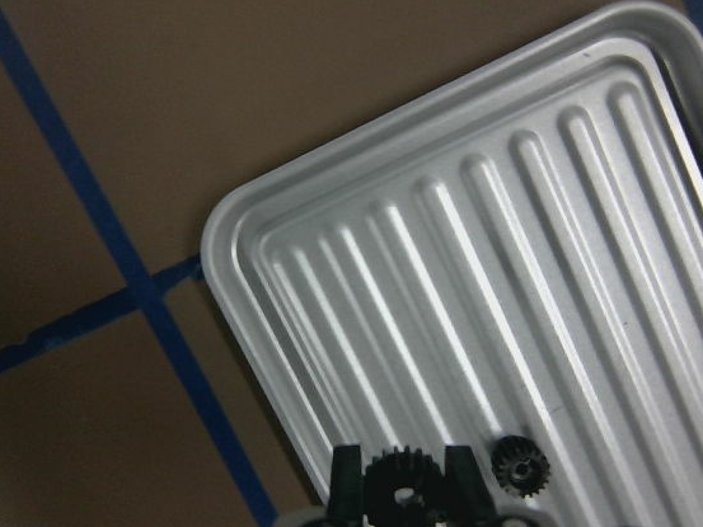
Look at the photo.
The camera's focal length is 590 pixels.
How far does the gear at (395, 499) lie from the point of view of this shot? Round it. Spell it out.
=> Six inches
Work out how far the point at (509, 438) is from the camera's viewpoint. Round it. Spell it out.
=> Nine inches
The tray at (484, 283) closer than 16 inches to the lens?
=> Yes
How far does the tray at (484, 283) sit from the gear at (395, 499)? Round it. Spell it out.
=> Four inches
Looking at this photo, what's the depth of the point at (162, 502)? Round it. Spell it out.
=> Ten inches
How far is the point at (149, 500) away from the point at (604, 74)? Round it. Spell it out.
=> Ten inches
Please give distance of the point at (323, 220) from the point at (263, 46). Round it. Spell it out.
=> Three inches
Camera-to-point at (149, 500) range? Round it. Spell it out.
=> Ten inches
